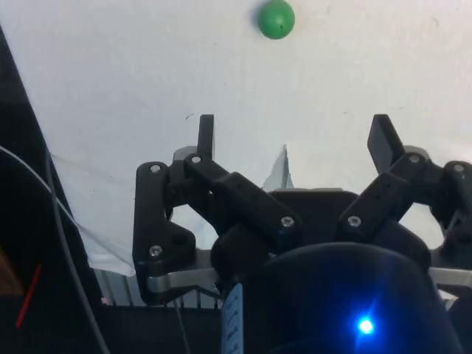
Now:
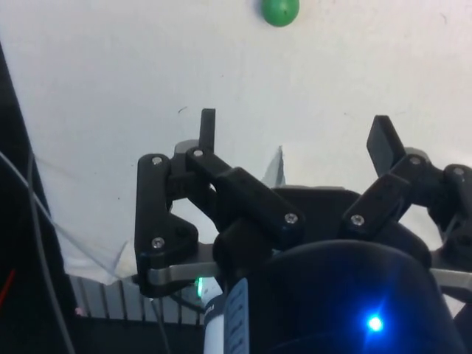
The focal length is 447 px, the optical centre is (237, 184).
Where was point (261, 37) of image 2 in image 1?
[260, 47]
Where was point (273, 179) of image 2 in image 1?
[279, 176]
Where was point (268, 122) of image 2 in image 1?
[271, 124]
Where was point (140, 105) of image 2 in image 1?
[149, 114]
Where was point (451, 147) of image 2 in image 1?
[451, 140]
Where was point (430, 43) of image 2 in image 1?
[424, 44]
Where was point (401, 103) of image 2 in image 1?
[399, 101]
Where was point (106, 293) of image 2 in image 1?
[129, 283]
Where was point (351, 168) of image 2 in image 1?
[354, 163]
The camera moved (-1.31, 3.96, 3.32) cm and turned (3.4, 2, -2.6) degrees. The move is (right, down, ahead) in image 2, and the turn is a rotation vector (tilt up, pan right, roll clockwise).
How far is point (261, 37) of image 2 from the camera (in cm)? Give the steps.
Match in image 1: (260, 47)
Lens distortion: small
Corrected for the turn = (260, 47) rotated by (-3.4, -2, 2.6) degrees = (250, 76)
Parallax in y = 76 - 37 = 39 px
Pixels from centre = 76 - 184 = -108 px
Depth = (focal length · move down - pixels from centre · move ahead) / parallax = (447 · 3.96 - (-108) · 3.32) / 39 = (1770.12 - (-358.56)) / 39 = 2128.68 / 39 = 54.6 cm
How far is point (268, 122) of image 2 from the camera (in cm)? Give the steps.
Match in image 1: (271, 124)
Lens distortion: small
Corrected for the turn = (271, 124) rotated by (-3.4, -2, 2.6) degrees = (257, 152)
Parallax in y = 152 - 122 = 30 px
Pixels from centre = 152 - 184 = -32 px
Depth = (focal length · move down - pixels from centre · move ahead) / parallax = (447 · 3.96 - (-32) · 3.32) / 30 = (1770.12 - (-106.24)) / 30 = 1876.36 / 30 = 62.5 cm
